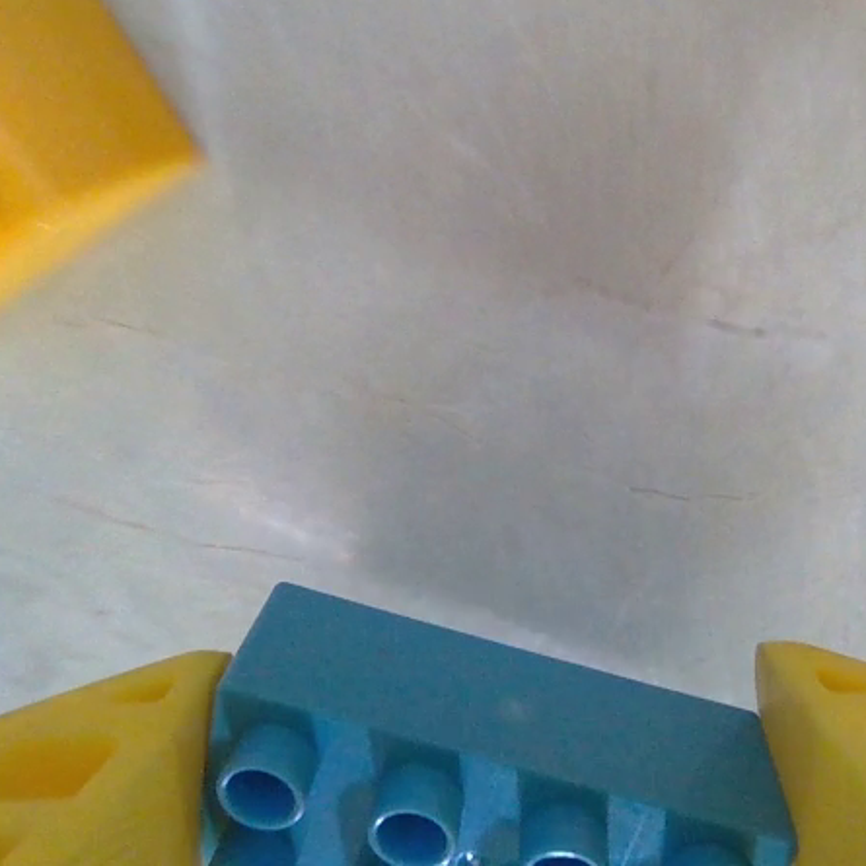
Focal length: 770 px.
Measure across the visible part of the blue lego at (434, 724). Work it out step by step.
Physical span ≈ 6.4 cm
Edges: (213, 724), (759, 724)
Apparent span = 759 - 213 = 546 px
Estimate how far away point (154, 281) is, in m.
0.114
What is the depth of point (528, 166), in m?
0.103
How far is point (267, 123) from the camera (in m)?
0.105
